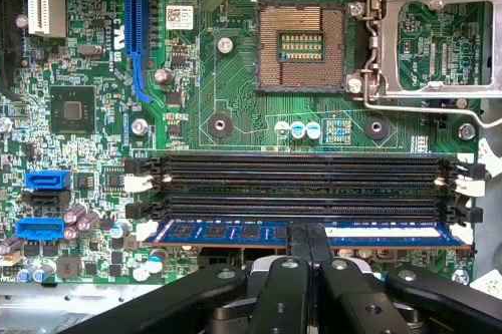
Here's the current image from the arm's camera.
How much is the width of the empty processor socket near (x=303, y=47)?
Answer:
4.0 centimeters, roughly.
Depth to the ram near (x=217, y=232), please.
Answer:
Around 17.4 centimeters.
Estimate depth: the green motherboard near (x=207, y=99).
Answer:
Estimated at 19.0 centimeters.
Where along the depth axis is the empty processor socket near (x=303, y=47), counting from the camera?
Answer:
It's roughly 18.8 centimeters from the lens.
